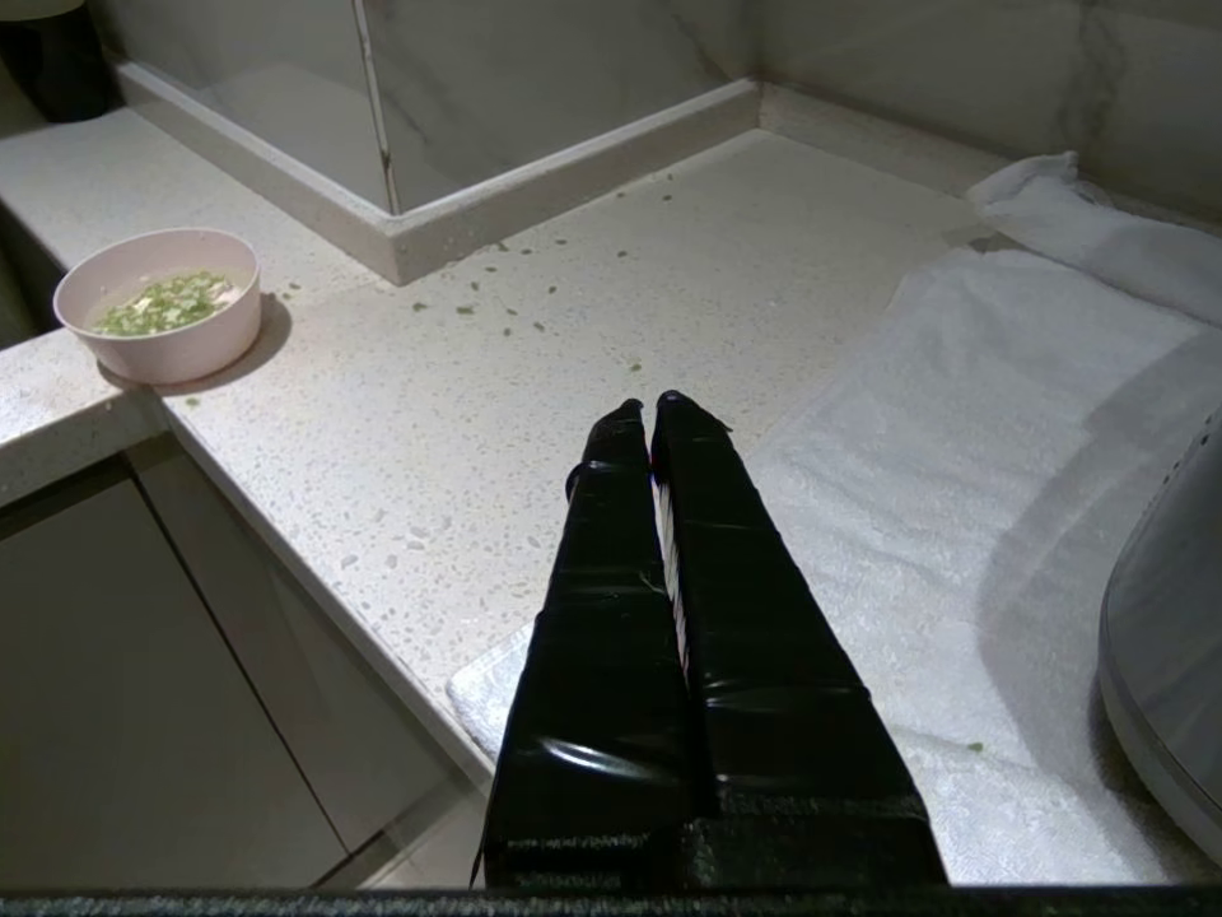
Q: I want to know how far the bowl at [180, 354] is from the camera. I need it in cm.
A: 48.6 centimeters.
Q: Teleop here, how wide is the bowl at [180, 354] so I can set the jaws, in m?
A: 0.117 meters.
